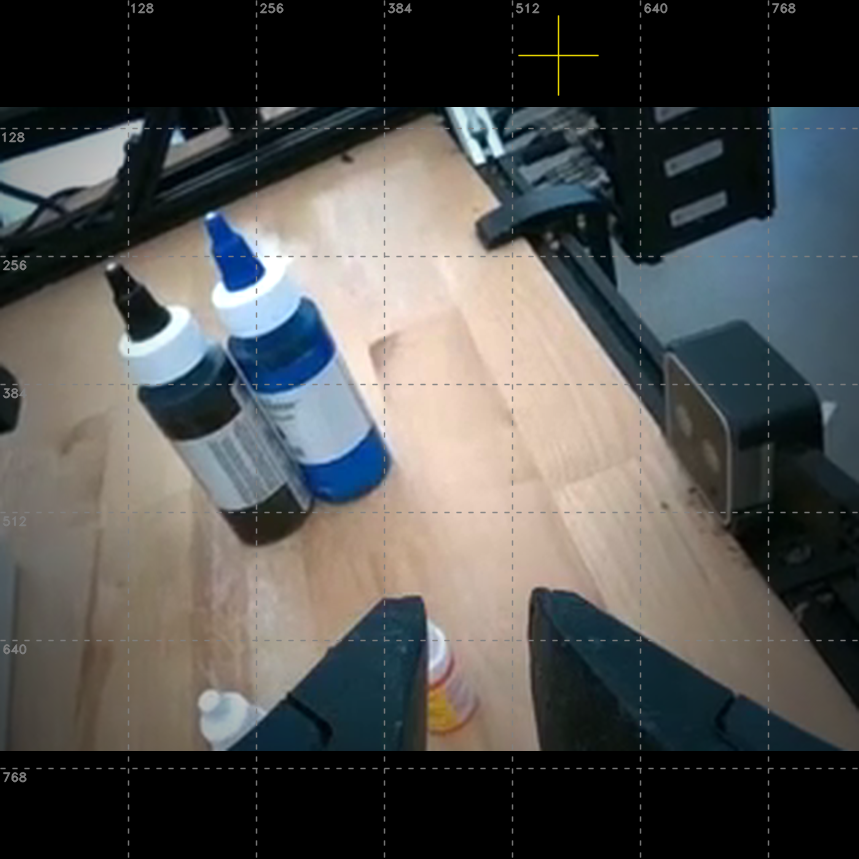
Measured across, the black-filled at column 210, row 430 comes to 3.2 cm.
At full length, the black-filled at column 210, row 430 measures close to 11.7 cm.
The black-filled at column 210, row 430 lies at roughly 30.1 cm from the camera.
